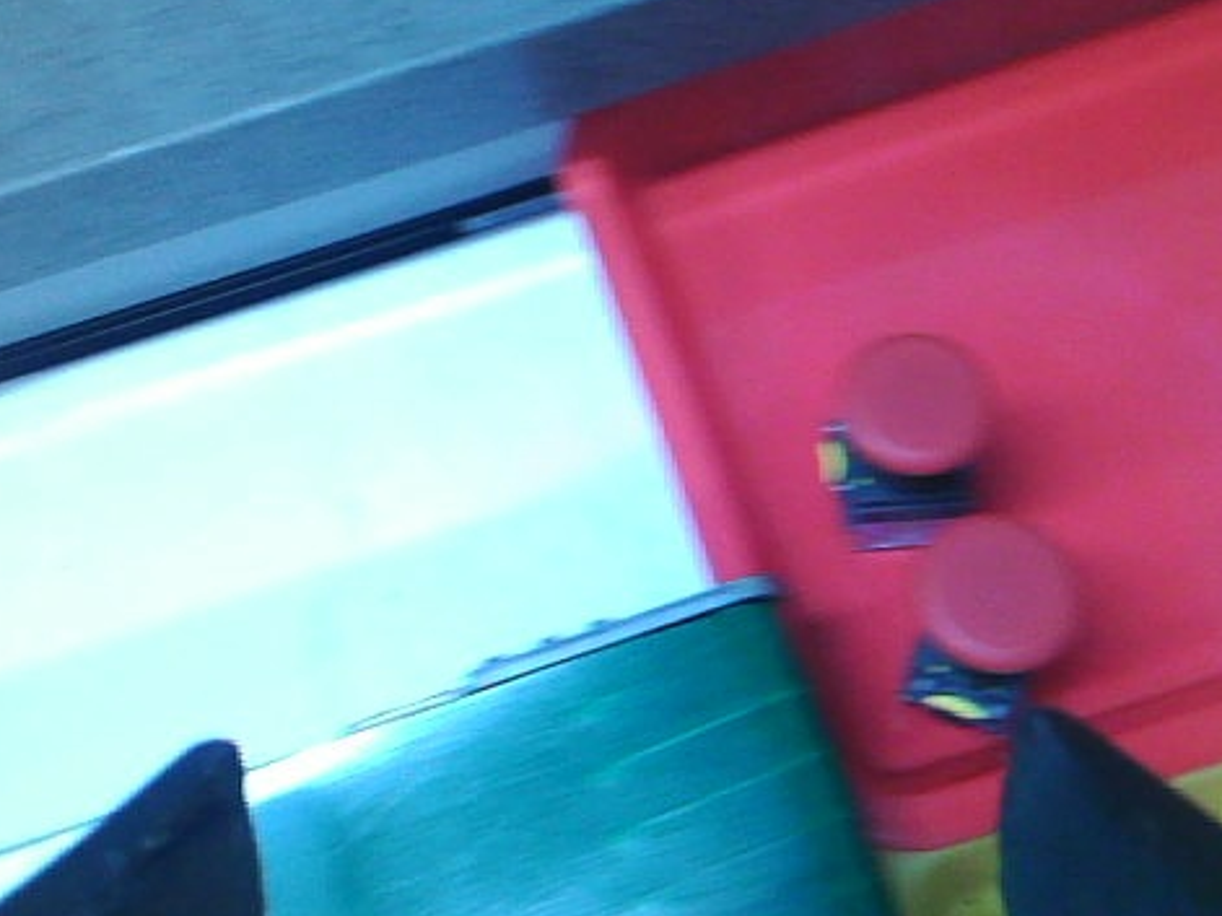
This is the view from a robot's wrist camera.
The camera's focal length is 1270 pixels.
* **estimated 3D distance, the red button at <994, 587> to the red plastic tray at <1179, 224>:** 0.180 metres
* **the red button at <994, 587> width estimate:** 0.034 metres
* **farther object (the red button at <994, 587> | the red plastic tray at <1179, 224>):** The red plastic tray
